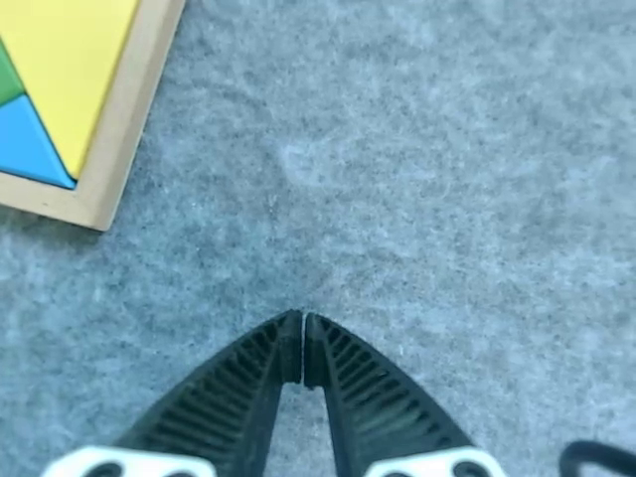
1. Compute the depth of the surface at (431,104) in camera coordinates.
14.4cm
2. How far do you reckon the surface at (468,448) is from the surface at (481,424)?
5.8cm
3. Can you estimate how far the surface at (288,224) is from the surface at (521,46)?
9.6cm
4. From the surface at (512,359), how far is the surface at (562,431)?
2.4cm
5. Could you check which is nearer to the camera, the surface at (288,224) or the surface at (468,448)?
the surface at (468,448)
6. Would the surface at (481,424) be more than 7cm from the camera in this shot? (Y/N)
Y
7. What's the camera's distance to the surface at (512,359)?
13.3cm
